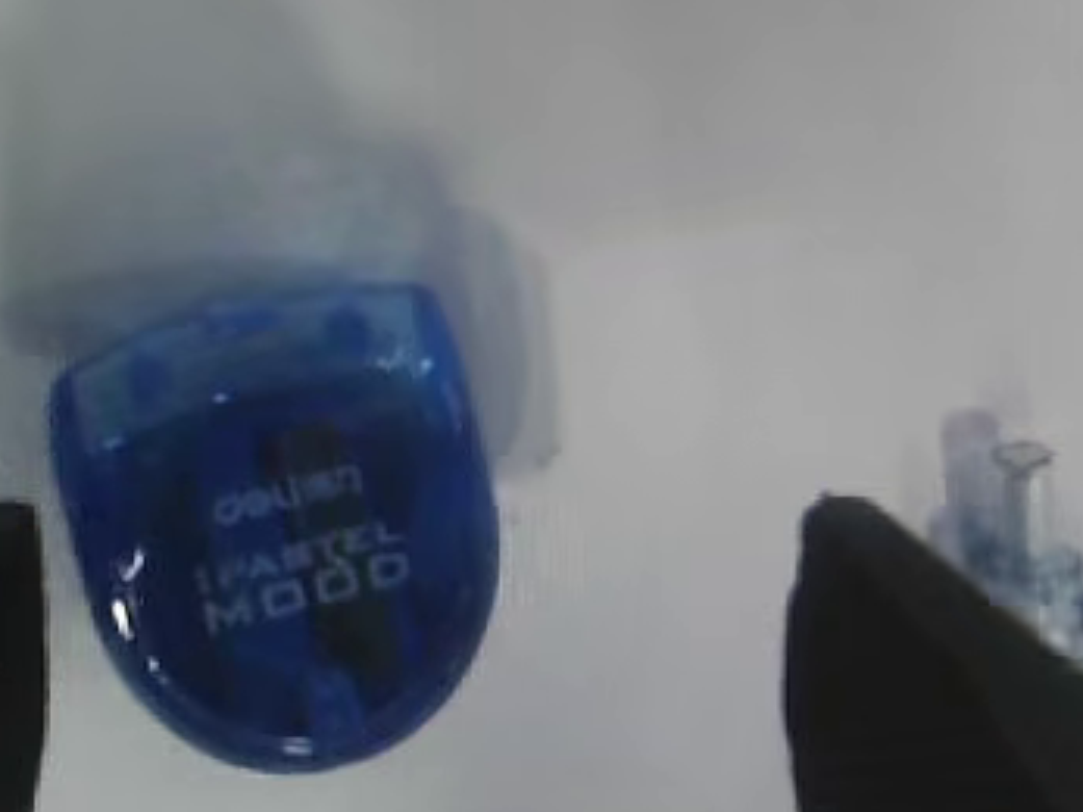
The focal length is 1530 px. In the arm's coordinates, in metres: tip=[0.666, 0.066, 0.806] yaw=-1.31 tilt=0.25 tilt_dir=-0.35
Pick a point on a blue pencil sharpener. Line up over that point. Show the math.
Blue pencil sharpener: at (282, 573)
Spot straight below the gripper: (405, 564)
Error right in the picture ≈ -0.010 m
Error up in the picture ≈ 0.000 m
Picture right, in the arm's axes = (cos(yaw), sin(yaw)) = (cos(-1.31), sin(-1.31)) = (0.258, -0.966)
Picture up, in the arm's axes = (-sin(yaw), cos(yaw)) = (0.966, 0.258)
Move = error right · picture right + error up · picture up = -0.010 · (0.258, -0.966) + 0.000 · (0.966, 0.258) = (-0.003, 0.010) m
Target = tip + move = (0.666, 0.066) + (-0.003, 0.010) = (0.663, 0.076) m
Distance to move = √((-0.003)² + 0.010²) = 0.010 m
Lined up to begin with (within 0.02 m)? 0.010 < 0.02, so yes
